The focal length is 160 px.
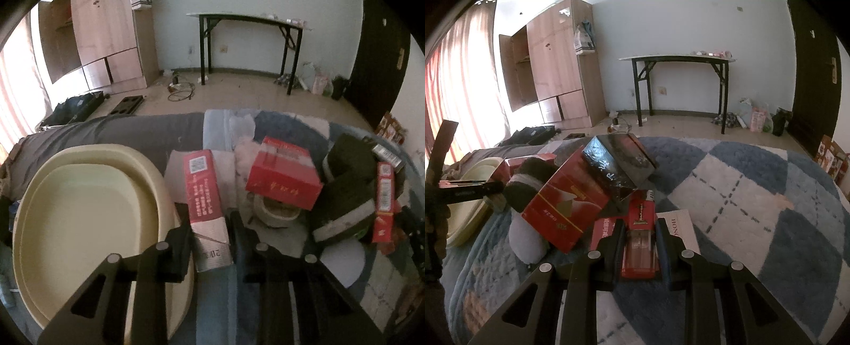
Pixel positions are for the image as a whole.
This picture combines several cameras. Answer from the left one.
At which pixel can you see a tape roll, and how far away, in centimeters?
[276, 212], 11.5 centimeters

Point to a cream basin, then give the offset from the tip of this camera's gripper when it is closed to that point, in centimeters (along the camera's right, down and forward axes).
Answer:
(79,212), offset (-14.8, 0.8, 0.8)

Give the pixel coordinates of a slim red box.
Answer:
[383,201]

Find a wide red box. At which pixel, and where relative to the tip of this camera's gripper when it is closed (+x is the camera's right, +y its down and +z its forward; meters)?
(284,177), offset (0.045, -0.033, -0.037)

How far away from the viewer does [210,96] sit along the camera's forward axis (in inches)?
43.71

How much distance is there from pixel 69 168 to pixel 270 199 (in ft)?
0.720

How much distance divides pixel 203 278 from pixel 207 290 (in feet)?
0.035

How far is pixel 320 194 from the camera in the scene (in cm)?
10.1

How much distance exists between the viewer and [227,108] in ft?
3.339

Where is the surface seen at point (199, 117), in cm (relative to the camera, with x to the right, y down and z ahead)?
(-1.6, -7.8, 21.5)

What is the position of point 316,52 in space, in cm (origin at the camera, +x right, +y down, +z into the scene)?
(105.1, -122.6, 104.3)

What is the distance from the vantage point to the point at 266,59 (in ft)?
4.172

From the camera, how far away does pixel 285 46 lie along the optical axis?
41.79 inches

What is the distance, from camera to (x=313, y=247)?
0.118m

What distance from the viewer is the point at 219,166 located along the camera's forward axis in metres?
0.164

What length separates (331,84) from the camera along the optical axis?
1.135m

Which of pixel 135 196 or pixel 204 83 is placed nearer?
pixel 135 196

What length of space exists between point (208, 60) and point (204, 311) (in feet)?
5.727

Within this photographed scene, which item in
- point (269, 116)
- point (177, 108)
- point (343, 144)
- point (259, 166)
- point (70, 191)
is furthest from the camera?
point (177, 108)

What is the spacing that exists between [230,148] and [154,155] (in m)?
0.085

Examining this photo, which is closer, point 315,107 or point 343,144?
point 343,144
